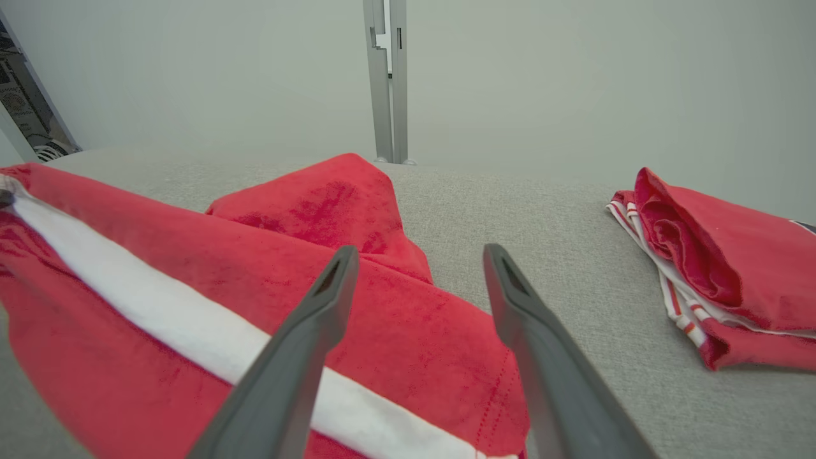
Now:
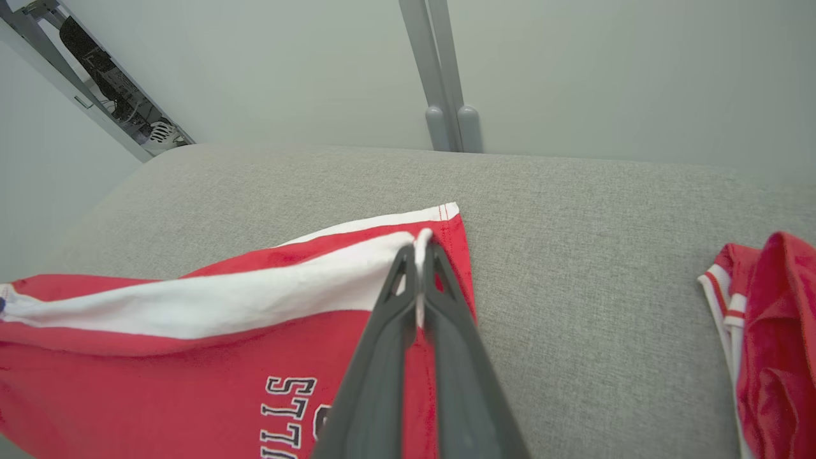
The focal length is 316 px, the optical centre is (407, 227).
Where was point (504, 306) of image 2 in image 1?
[497, 223]
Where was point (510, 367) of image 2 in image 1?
[513, 249]
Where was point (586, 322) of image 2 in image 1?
[551, 228]
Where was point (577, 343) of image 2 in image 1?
[550, 236]
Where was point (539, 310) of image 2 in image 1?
[520, 224]
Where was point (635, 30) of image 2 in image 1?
[530, 115]
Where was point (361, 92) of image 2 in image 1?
[317, 138]
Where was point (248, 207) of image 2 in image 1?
[244, 177]
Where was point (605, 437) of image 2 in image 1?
[584, 273]
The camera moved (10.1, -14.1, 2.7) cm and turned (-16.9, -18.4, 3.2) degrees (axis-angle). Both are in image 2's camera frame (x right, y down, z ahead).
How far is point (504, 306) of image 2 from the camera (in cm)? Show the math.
Same point in image 1: (497, 223)
Lens distortion: small
With the camera's turn undone = (497, 223) rotated by (16.9, 18.4, -3.2) degrees = (629, 107)
Parallax in y = 107 - 306 = -199 px
Pixels from centre = 107 - 227 = -120 px
Depth = (focal length × move down - pixels from centre × move ahead) / parallax = (316 × (-14.1) - (-120) × 2.7) / (-199) = (-4455.6 - (-324)) / (-199) = -4131.6 / (-199) = 20.8 cm
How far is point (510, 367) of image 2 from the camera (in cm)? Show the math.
Same point in image 1: (513, 249)
Lens distortion: small
With the camera's turn undone = (513, 249) rotated by (16.9, 18.4, -3.2) degrees = (649, 138)
Parallax in y = 138 - 367 = -229 px
Pixels from centre = 138 - 227 = -89 px
Depth = (focal length × move down - pixels from centre × move ahead) / parallax = (316 × (-14.1) - (-89) × 2.7) / (-229) = (-4455.6 - (-240.3)) / (-229) = -4215.3 / (-229) = 18.4 cm
